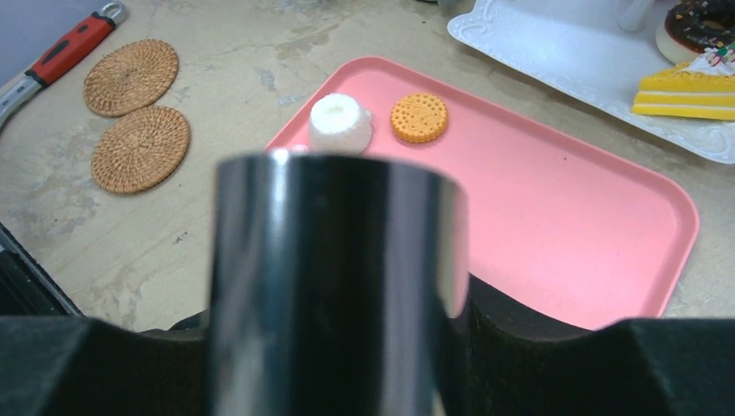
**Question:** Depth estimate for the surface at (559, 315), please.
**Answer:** 24.4 cm

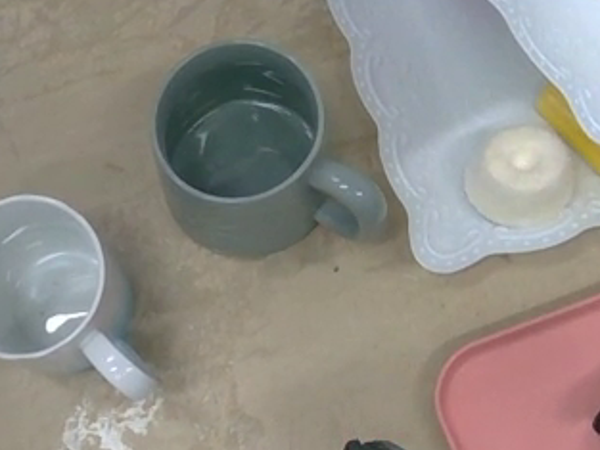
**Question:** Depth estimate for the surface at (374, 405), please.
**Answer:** 47.0 cm

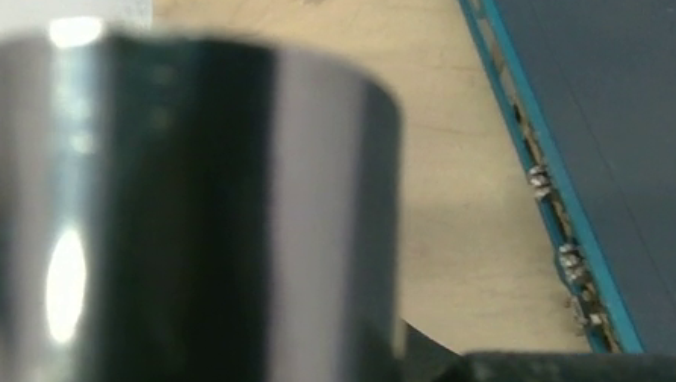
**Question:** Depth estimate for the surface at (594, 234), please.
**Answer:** 26.6 cm

